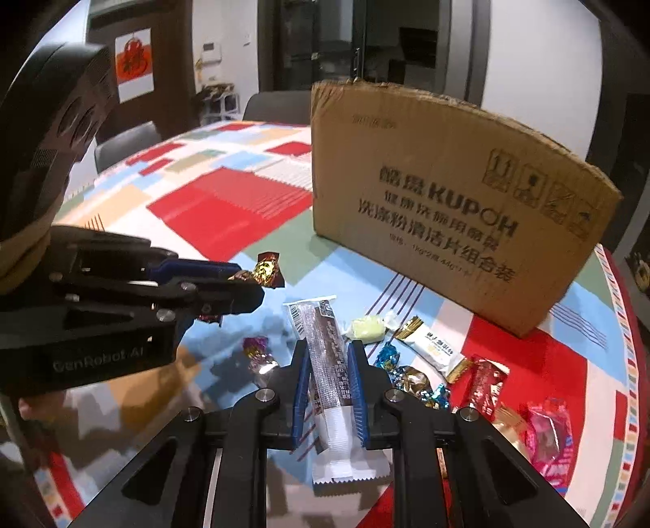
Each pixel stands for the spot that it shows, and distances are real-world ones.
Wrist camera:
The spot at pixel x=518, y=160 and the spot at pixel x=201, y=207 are 0.352 m apart.
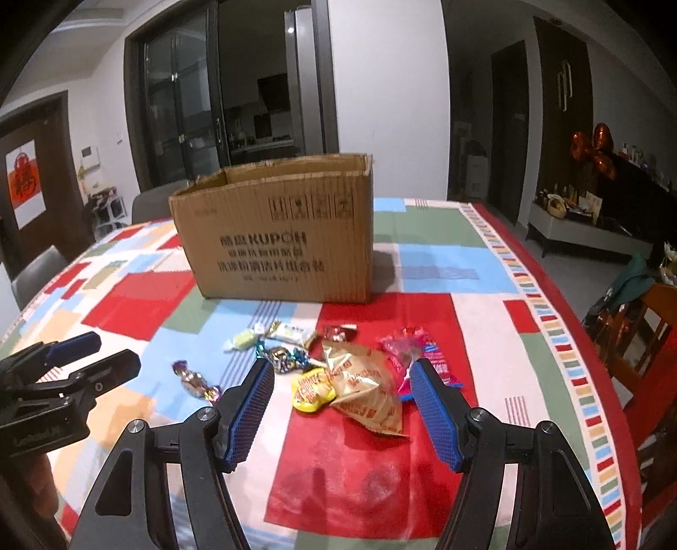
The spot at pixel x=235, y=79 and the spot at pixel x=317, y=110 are 2.703 m apart.
